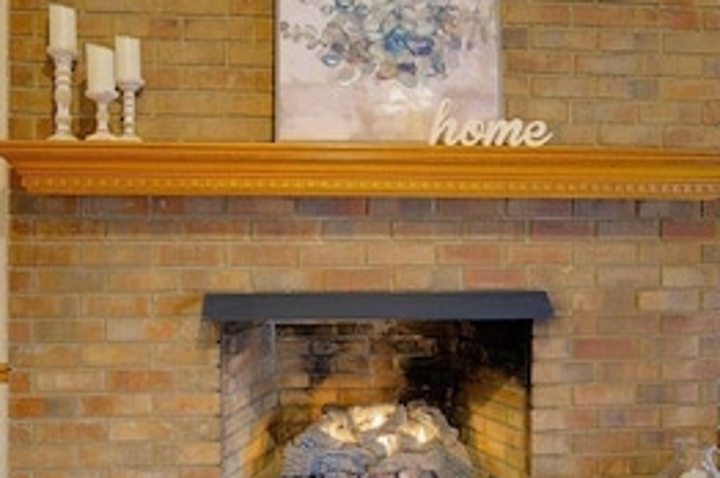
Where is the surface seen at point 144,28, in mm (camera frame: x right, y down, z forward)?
(-673, -659, 2237)

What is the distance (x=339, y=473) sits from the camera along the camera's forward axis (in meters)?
2.55

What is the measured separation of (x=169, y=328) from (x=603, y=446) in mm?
1449

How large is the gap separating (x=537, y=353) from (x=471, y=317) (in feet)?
0.90

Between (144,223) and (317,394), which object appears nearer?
(144,223)

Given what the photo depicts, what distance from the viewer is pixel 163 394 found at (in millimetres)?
2252

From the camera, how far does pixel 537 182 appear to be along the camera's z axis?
2.18 metres

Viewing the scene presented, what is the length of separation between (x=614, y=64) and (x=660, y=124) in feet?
0.84

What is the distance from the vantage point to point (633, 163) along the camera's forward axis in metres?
2.18

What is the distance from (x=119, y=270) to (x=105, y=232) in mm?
127

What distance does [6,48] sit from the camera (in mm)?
2246

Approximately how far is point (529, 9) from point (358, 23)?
56 centimetres

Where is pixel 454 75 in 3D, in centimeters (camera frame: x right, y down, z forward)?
(30, -52, 229)

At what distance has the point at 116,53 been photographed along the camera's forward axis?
2.12m

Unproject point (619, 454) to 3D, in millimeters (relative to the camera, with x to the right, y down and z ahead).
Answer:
(847, 701, 2401)

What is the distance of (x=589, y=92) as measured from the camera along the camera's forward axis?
237cm

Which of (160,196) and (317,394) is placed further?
(317,394)

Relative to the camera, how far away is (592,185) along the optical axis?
220 cm

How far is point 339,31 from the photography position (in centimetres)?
226

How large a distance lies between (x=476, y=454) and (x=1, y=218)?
1.82m
